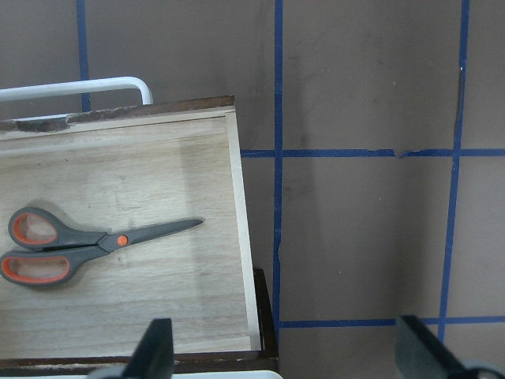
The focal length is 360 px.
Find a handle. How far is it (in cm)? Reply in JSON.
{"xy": [25, 268], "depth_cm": 36.4}
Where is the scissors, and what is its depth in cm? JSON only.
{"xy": [60, 248], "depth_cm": 36.1}
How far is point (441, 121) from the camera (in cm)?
48.3
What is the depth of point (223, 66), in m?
0.463
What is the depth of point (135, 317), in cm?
37.1
